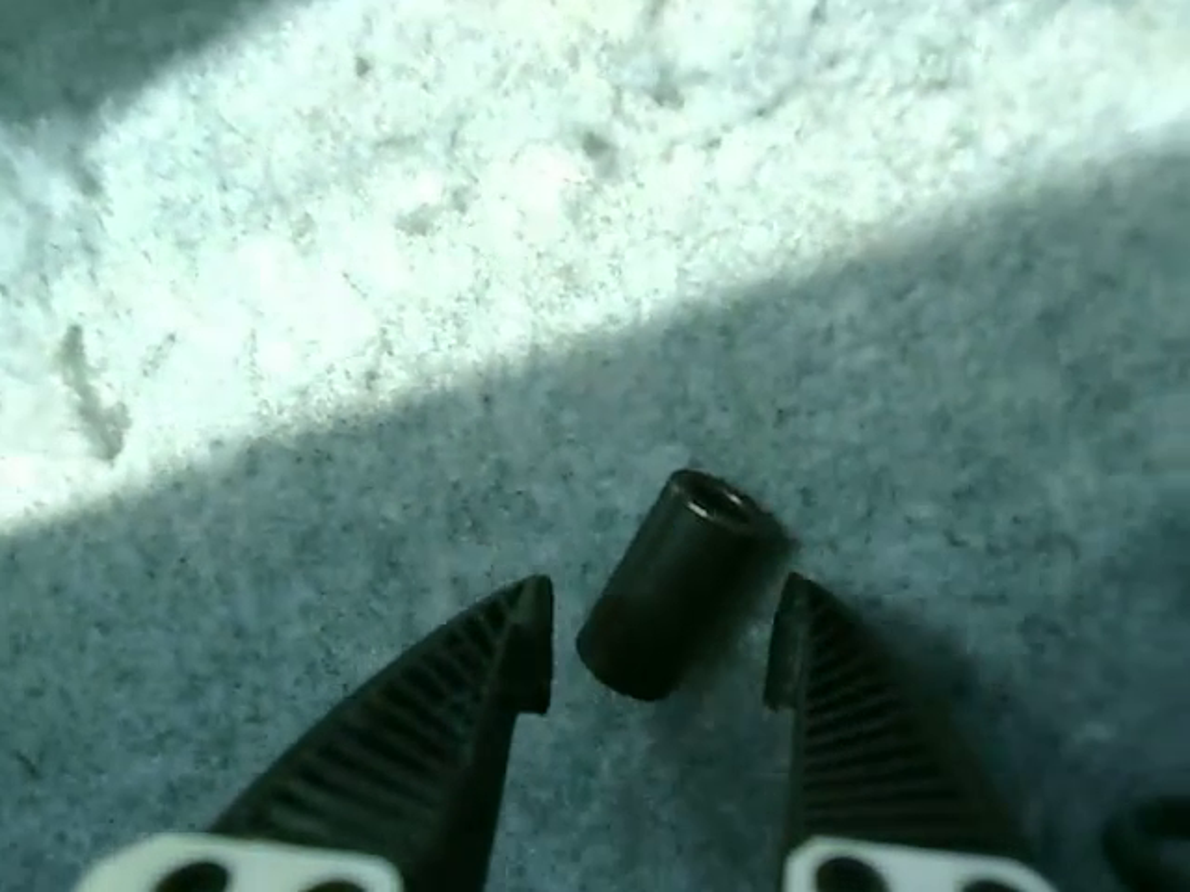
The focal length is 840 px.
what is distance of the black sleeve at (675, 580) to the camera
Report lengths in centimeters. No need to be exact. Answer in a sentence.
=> The z-distance from the camera to the black sleeve at (675, 580) is 12 centimeters.
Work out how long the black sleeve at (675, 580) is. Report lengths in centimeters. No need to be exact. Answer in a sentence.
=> Lengthwise, the black sleeve at (675, 580) comes in at around 4 centimeters.
